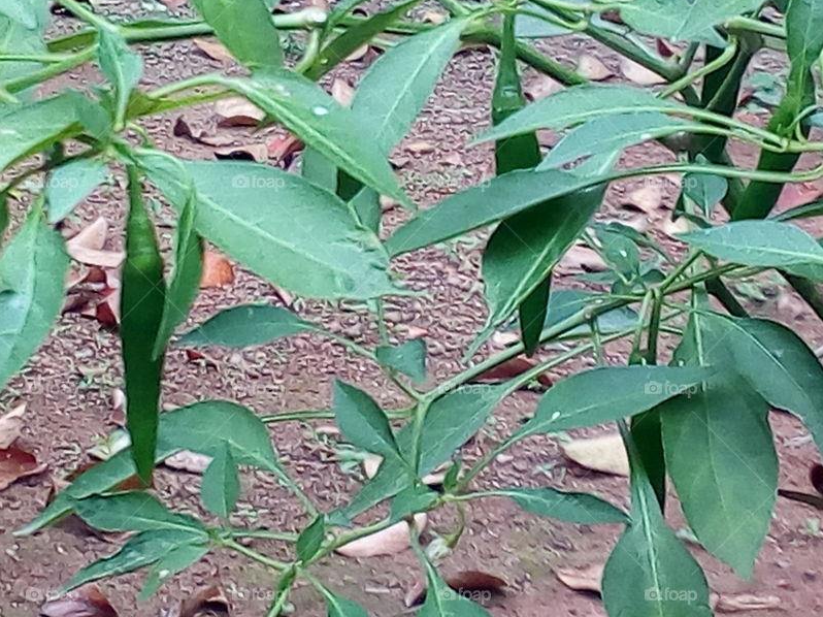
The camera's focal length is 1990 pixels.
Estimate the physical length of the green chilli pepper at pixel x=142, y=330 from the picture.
95 mm
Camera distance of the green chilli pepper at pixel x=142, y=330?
602 mm
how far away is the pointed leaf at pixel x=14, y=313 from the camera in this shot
567 mm
